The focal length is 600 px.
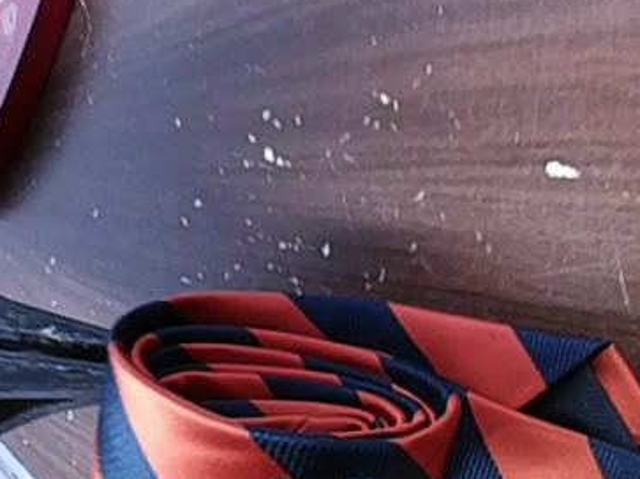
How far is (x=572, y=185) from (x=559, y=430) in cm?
5.9

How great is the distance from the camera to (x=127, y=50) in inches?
11.42

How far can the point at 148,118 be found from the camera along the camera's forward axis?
0.265 meters

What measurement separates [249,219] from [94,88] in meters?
0.158

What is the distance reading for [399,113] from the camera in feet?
0.574

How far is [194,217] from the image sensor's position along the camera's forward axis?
0.759 ft

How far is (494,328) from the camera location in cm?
14.1

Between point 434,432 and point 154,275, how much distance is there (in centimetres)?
15.6

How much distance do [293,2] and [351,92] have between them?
5.3cm

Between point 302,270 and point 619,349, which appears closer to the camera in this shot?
point 619,349

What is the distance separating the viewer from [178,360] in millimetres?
131

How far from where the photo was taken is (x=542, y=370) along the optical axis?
13.1 cm

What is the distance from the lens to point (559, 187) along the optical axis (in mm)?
141

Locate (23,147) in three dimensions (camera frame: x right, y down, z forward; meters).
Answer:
(-0.199, -0.059, 0.365)

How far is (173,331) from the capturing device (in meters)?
0.137

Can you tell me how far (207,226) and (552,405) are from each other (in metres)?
0.143

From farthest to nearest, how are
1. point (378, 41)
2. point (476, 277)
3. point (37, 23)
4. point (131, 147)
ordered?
point (37, 23), point (131, 147), point (378, 41), point (476, 277)

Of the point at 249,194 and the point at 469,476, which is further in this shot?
the point at 249,194

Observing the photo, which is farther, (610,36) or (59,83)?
(59,83)

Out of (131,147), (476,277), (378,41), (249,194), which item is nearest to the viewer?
(476,277)

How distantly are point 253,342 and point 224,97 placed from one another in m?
0.119

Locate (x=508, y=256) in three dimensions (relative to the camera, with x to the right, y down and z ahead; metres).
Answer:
(0.048, 0.005, 0.148)

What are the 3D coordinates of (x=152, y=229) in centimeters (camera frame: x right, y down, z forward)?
(-7.1, -0.4, 24.8)
